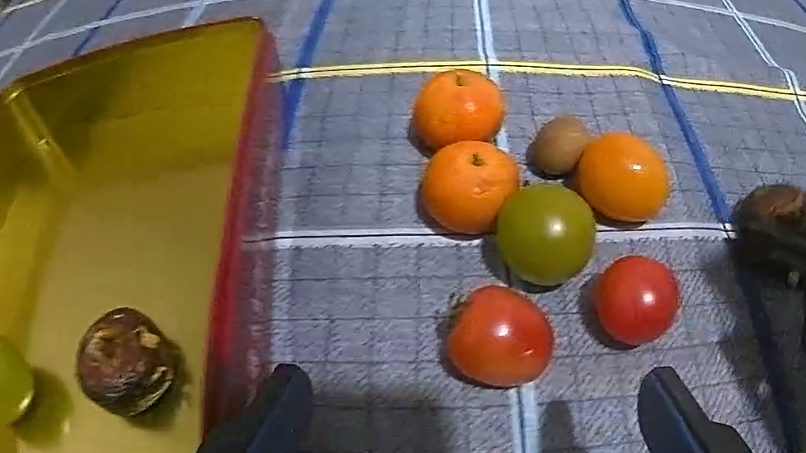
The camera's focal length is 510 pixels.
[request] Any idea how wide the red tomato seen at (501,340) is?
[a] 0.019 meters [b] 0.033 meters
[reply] [b]
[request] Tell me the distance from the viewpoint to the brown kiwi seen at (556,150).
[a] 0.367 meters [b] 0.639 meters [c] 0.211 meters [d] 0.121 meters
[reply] [c]
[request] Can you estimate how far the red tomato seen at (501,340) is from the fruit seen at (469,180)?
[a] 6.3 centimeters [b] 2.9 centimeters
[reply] [a]
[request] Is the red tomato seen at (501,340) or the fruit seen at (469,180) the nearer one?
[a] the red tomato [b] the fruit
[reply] [a]
